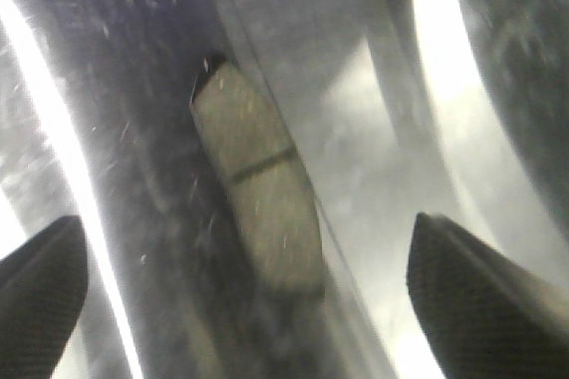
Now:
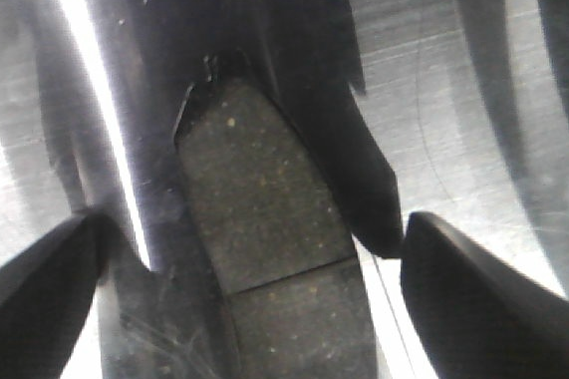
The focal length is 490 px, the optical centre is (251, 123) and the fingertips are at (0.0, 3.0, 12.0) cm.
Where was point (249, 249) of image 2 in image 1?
[238, 151]
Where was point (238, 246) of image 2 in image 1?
[232, 150]
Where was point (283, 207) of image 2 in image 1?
[254, 125]
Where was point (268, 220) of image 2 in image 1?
[246, 133]
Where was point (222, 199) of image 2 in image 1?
[221, 126]
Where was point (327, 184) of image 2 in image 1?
[276, 110]
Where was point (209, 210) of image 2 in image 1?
[214, 133]
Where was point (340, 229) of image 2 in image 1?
[285, 134]
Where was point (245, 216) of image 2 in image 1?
[234, 133]
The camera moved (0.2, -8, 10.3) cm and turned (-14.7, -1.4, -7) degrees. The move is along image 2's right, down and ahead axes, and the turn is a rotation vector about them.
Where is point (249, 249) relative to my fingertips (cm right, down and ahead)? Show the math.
Same point in image 1: (238, 151)
Lens distortion: small
Without the rotation = (238, 151) rotated by (14.7, 1.4, 7) degrees = (254, 23)
Disparity in y = 23 − 249 = -226 px
Pixels from centre = 23 − 123 = -100 px
Depth = (focal length × move down − pixels from centre × move ahead) ÷ disparity = (490 × (-8) − (-100) × 10.3) ÷ (-226) = (-3920 − (-1030)) ÷ (-226) = -2890 ÷ (-226) = 12.8 cm
Right of the camera = (x − centre x) × depth ÷ focal length = (249 − 251) × 12.8 ÷ 490 = -0.1 cm
Down from the camera = (y − centre y) × depth ÷ focal length = (249 − 123) × 12.8 ÷ 490 = 3.3 cm
Offset = (right, down, depth) − fingertips = (-0.1, 3.3, 12.8) − (0.0, 3.0, 12.0) = (-0.1, 0.3, 0.8) cm
Would closing now pinch that exact spot? maybe
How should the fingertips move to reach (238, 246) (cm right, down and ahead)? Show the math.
Same point in image 1: (232, 150)
Lens distortion: small
Without the rotation = (232, 150) rotated by (14.7, 1.4, 7) degrees = (248, 21)
Disparity in y = 21 − 246 = -225 px
Pixels from centre = 21 − 123 = -102 px
Depth = (focal length × move down − pixels from centre × move ahead) ÷ disparity = (490 × (-8) − (-102) × 10.3) ÷ (-225) = (-3920 − (-1050.6)) ÷ (-225) = -2869.4 ÷ (-225) = 12.8 cm
Right of the camera = (x − centre x) × depth ÷ focal length = (238 − 251) × 12.8 ÷ 490 = -0.3 cm
Down from the camera = (y − centre y) × depth ÷ focal length = (246 − 123) × 12.8 ÷ 490 = 3.2 cm
Offset = (right, down, depth) − fingertips = (-0.3, 3.2, 12.8) − (0.0, 3.0, 12.0) = (-0.3, 0.2, 0.8) cm
Would closing now pinch that exact spot? maybe
